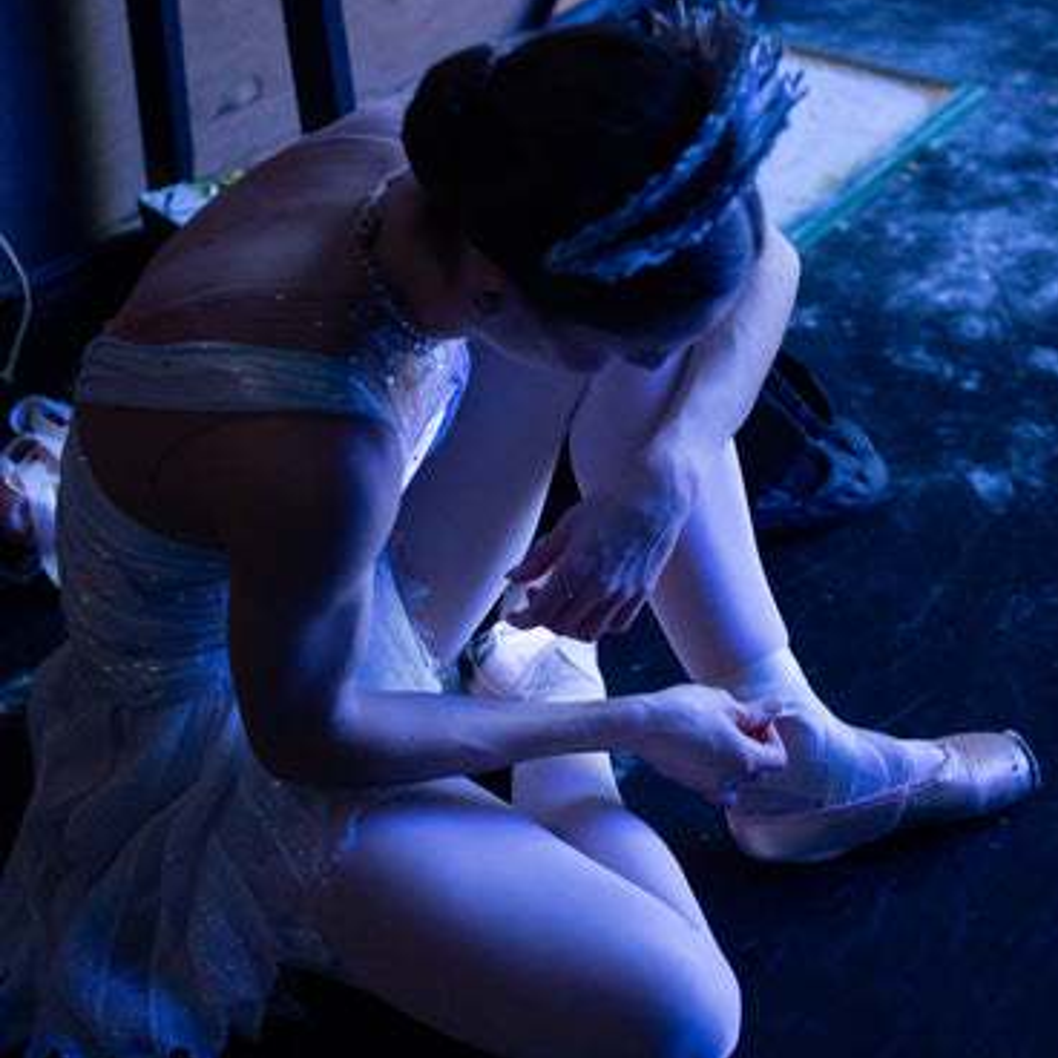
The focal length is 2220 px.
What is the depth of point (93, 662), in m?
1.451
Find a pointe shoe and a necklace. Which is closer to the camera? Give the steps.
Pointe shoe: at (895, 809), depth ~ 163.9 cm
Necklace: at (380, 288), depth ~ 131.6 cm
Comparison: 131.6 < 163.9
Closer: necklace
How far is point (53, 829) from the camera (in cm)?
149.3
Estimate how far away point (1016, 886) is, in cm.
164.2
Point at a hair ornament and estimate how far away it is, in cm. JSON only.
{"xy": [705, 159], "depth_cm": 118.9}
